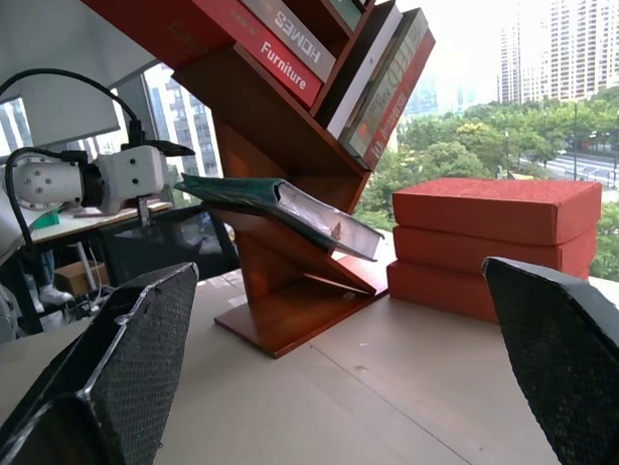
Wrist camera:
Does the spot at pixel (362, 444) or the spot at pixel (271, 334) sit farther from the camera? spot at pixel (271, 334)
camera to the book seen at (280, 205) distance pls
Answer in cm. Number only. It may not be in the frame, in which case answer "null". 35.7
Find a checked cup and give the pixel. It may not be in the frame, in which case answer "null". null
